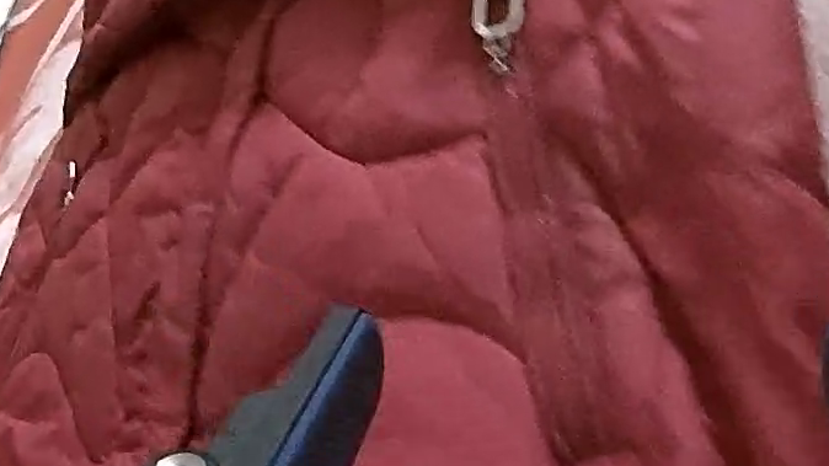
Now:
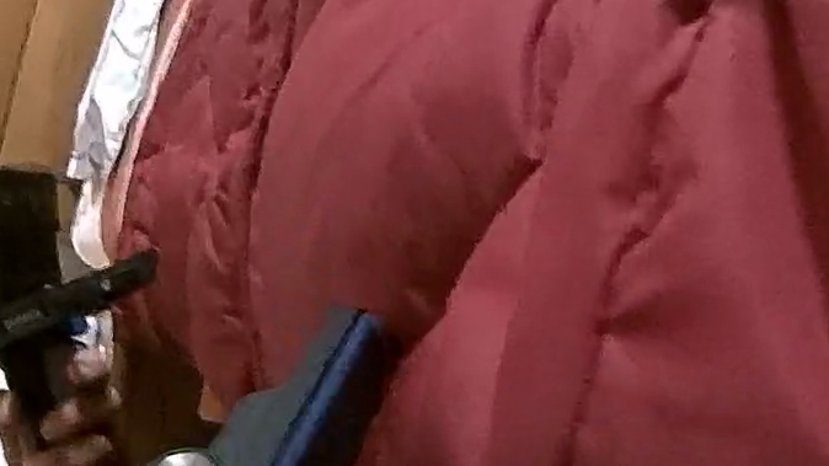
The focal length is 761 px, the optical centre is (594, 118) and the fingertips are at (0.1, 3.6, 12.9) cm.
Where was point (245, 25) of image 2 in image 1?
[108, 333]
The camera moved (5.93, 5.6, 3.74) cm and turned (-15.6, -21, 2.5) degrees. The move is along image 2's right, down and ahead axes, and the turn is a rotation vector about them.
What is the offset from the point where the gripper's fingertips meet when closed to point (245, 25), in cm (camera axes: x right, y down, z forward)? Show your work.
Match in image 1: (108, 333)
Lens distortion: too large to triangulate
Depth by eye ~ 30.8 cm
Right of the camera ~ -15.4 cm
Down from the camera ~ -4.1 cm
From the fingertips = (right, down, depth) - fingertips = (-15.4, -4.1, 30.8) - (0.1, 3.6, 12.9) = (-15.5, -7.7, 17.9) cm
Is that point where the fingertips would close? no
